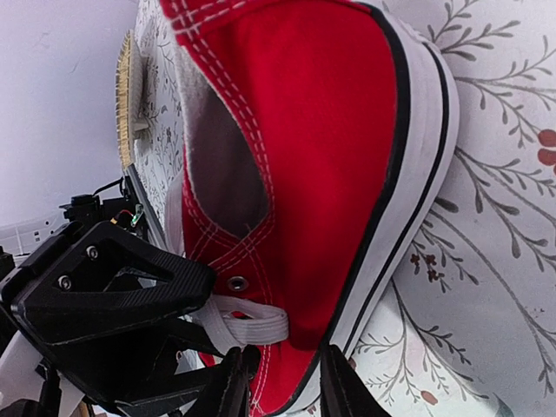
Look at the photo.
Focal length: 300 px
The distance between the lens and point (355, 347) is 122 mm.
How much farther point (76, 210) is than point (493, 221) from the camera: 364 mm.
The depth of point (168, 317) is 92 mm.
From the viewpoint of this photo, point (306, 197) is 78 mm away.
